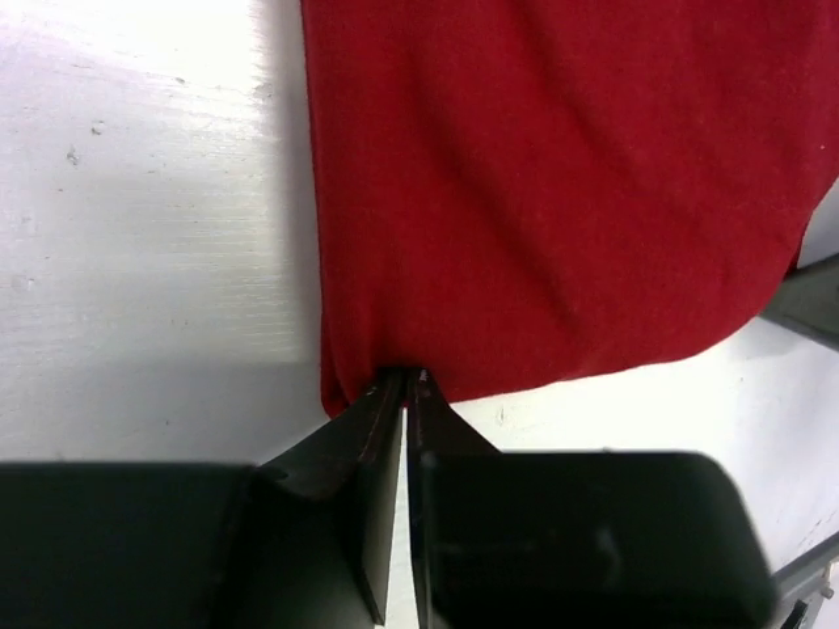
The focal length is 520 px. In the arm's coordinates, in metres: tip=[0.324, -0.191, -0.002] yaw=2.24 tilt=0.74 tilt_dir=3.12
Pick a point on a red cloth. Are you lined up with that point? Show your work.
Red cloth: at (569, 189)
Where the gripper would land if lowered straight down: (402, 372)
Offset right in the picture ≈ 0.056 m
Offset up in the picture ≈ 0.049 m
Picture right, in the arm's axes = (cos(yaw), sin(yaw)) = (cos(2.24), sin(2.24)) = (-0.620, 0.784)
Picture up, in the arm's axes = (-sin(yaw), cos(yaw)) = (-0.784, -0.620)
Move = offset right × picture right + offset up × picture up = 0.056 × (-0.620, 0.784) + 0.049 × (-0.784, -0.620) = (-0.073, 0.014) m
Target = tip + move = (0.324, -0.191) + (-0.073, 0.014) = (0.251, -0.177) m
Distance to move = √((-0.073)² + 0.014²) = 0.074 m
Lined up (within 0.02 m)? 0.074 ≥ 0.02, so no
